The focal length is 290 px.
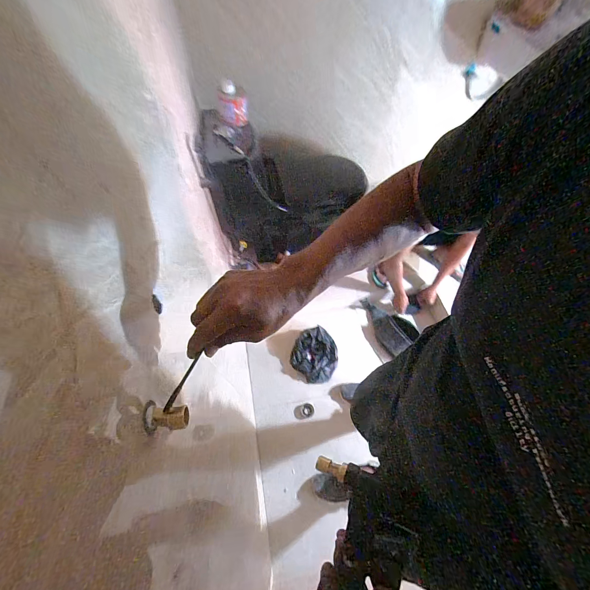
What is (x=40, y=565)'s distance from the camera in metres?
0.774

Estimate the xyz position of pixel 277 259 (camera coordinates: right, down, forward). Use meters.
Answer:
(-0.089, -0.185, 1.488)

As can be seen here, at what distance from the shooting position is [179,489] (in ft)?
3.465

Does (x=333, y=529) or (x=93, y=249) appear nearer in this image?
(x=93, y=249)

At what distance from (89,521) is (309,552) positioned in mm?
733

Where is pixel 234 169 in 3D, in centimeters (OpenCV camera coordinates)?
(-21.8, -45.4, 103.2)

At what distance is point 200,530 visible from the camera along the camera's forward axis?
1025 millimetres

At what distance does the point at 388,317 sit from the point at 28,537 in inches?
59.71

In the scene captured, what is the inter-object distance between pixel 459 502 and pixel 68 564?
1.066 m

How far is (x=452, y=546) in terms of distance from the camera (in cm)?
36.0

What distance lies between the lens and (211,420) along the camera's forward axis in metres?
1.190

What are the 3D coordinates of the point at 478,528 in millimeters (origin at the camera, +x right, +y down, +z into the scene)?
(234, 297, 364)

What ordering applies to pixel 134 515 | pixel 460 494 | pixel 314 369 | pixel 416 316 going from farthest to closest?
pixel 416 316, pixel 314 369, pixel 134 515, pixel 460 494

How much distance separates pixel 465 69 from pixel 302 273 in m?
1.710

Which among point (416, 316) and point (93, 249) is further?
point (416, 316)

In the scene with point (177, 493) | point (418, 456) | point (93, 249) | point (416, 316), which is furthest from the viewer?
point (416, 316)

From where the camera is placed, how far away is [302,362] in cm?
138.1

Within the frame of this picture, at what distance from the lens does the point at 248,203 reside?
117.8cm

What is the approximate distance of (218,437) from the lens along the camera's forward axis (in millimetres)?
1176

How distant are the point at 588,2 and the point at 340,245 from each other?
5.842ft

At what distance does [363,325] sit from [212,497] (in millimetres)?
993

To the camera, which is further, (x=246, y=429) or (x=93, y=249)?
(x=246, y=429)

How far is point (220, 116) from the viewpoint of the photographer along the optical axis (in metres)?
1.020
